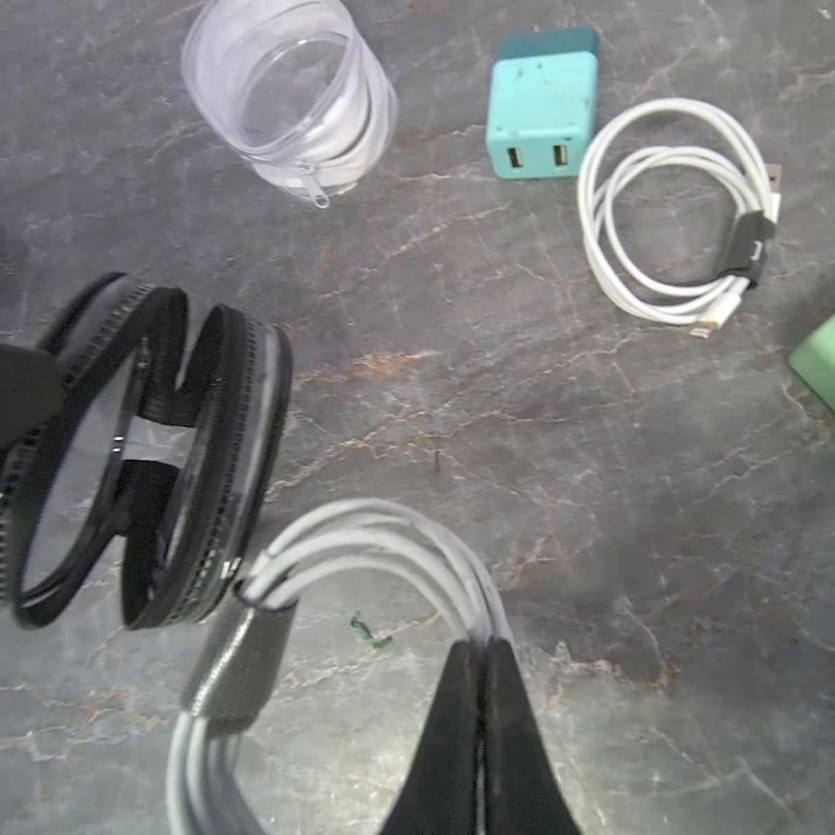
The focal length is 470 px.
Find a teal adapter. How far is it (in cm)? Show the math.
Pixel: (547, 67)
Edge pixels: (490, 97), (595, 107)
Apparent size = sqrt((595 - 490)^2 + (107 - 97)^2) = 105 px
Real size ≈ 4.1 cm
Depth = focal length * real size / apparent size = 470 * 4.1 / 105 = 18.4 cm
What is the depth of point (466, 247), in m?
0.204
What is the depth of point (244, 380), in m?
0.136
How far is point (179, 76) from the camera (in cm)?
28.0
